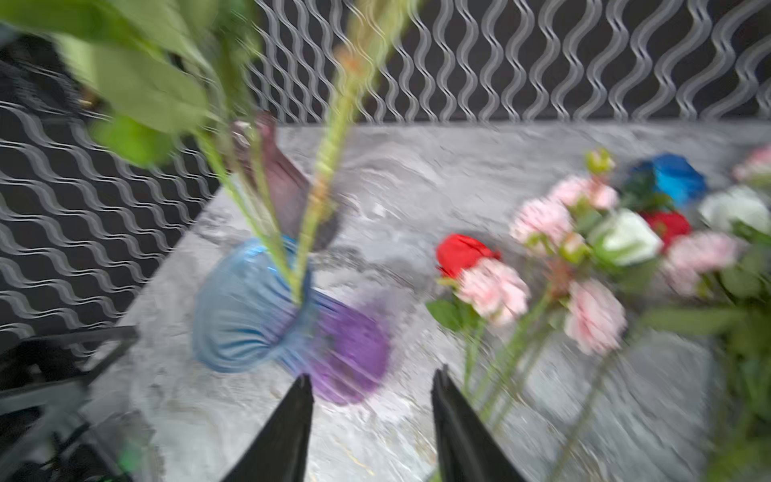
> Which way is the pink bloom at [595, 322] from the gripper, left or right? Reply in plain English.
Pretty sure it's right.
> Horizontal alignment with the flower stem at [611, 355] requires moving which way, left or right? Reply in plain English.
I'm going with right.
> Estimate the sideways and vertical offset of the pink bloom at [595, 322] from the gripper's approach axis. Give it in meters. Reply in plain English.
The sideways and vertical offset from the gripper's axis to the pink bloom at [595, 322] is 0.220 metres to the right and 0.104 metres down.
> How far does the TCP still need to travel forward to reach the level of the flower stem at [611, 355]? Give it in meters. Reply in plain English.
0.149 metres ahead.
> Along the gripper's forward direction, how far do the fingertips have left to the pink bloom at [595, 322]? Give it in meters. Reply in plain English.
That'd be 0.144 metres.
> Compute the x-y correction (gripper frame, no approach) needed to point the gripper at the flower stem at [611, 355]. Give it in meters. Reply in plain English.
It's 0.258 metres to the right and 0.152 metres down in the gripper's frame.
